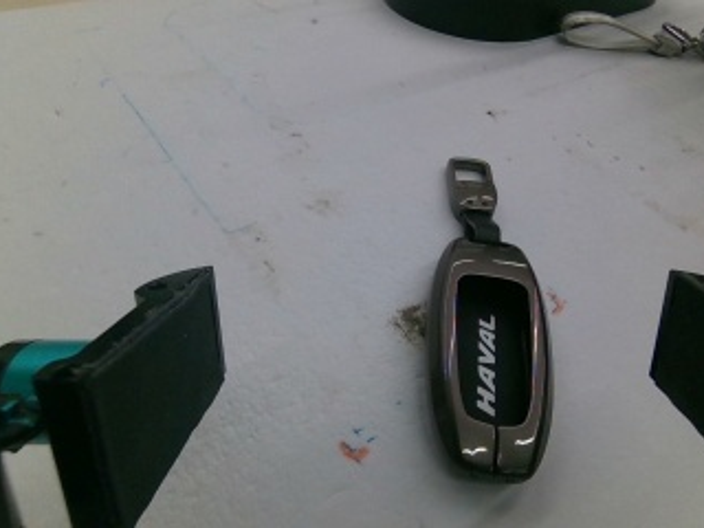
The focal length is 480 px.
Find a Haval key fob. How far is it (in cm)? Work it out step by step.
Position in the image: (487, 324)
Opposite edges: (430, 320), (544, 320)
Span in pixels = 544 - 430 = 114 px
True span ~ 4.0 cm
Distance from the camera = focal length * true span / span in pixels = 480 * 4.0 / 114 = 16.8 cm
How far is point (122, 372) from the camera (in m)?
0.062
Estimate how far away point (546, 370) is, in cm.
15.6
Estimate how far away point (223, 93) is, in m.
0.272
